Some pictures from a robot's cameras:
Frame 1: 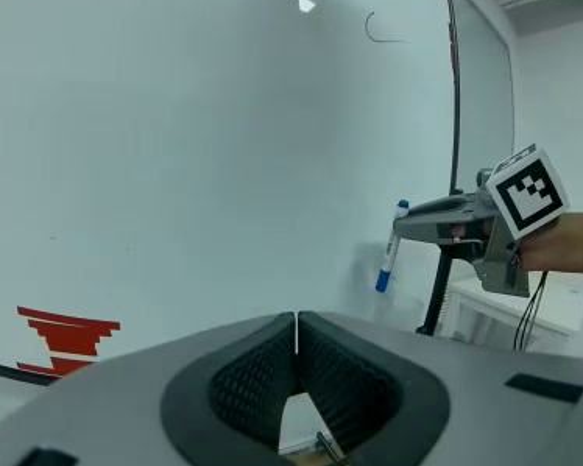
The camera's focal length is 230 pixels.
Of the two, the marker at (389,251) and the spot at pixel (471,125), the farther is the spot at pixel (471,125).
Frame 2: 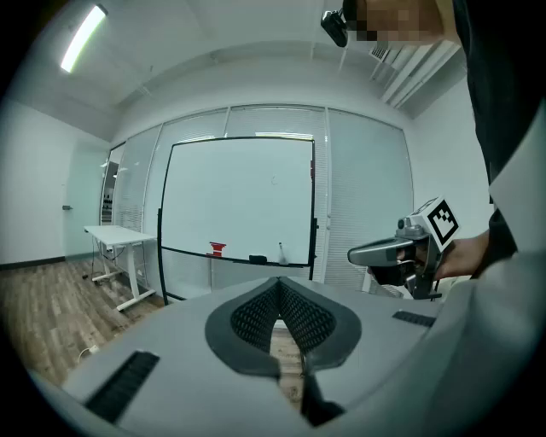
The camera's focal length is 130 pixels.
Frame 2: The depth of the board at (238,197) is 869 mm.
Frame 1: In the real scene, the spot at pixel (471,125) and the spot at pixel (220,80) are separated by 1162 mm, point to point.
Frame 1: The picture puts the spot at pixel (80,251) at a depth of 203 mm.
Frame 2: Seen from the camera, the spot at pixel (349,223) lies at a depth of 1086 mm.
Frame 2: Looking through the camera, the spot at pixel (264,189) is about 862 mm away.
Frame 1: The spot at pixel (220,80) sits 224 mm from the camera.
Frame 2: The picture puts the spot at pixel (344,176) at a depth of 1106 mm.
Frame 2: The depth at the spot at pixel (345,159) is 1112 mm.
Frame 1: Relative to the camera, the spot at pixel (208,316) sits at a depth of 281 mm.
